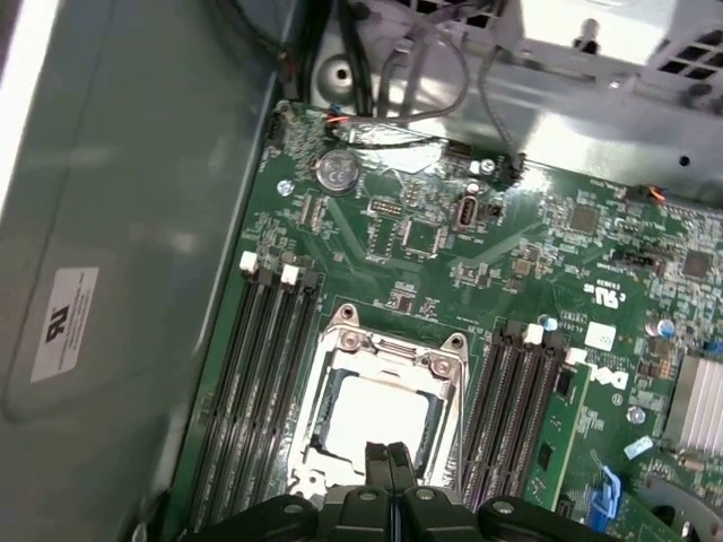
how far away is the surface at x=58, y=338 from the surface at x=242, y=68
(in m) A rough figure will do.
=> 0.13 m
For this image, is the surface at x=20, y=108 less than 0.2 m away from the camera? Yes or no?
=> yes
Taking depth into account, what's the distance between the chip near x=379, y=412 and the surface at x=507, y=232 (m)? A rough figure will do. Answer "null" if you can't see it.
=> 0.11 m
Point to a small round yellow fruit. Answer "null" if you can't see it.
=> null
